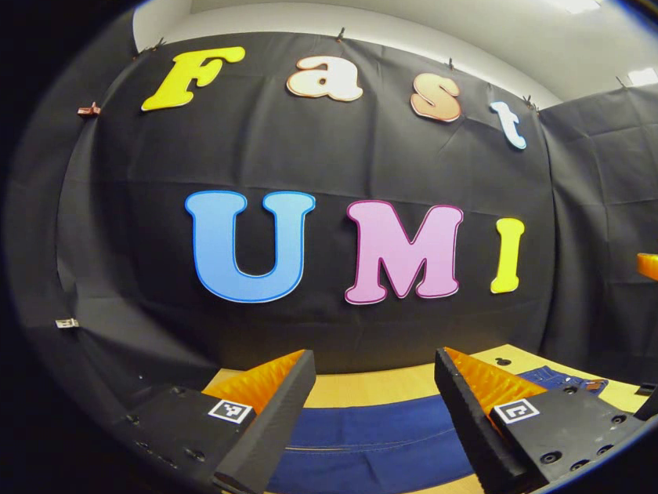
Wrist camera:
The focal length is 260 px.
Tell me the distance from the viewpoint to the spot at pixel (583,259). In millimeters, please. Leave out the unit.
580
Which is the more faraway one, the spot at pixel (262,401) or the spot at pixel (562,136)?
spot at pixel (562,136)
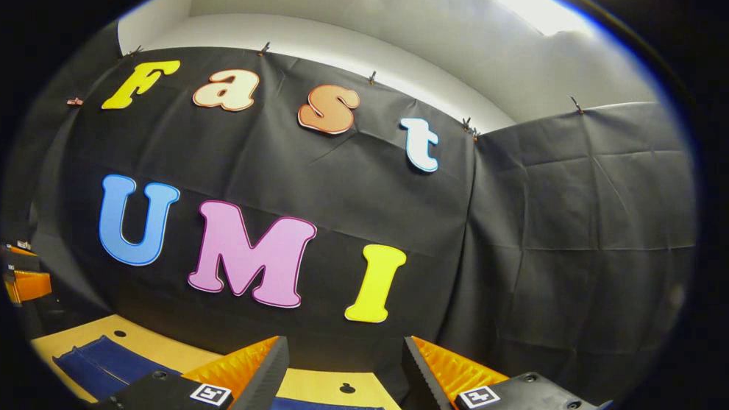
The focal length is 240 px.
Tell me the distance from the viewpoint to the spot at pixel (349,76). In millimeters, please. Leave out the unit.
977
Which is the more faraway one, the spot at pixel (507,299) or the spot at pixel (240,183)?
spot at pixel (507,299)
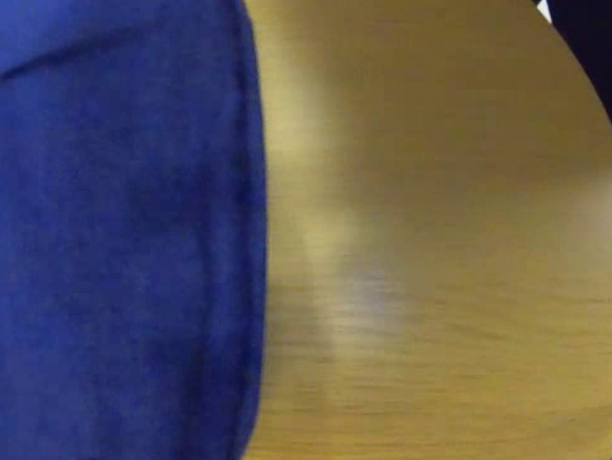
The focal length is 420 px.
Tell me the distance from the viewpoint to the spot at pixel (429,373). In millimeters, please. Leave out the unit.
127
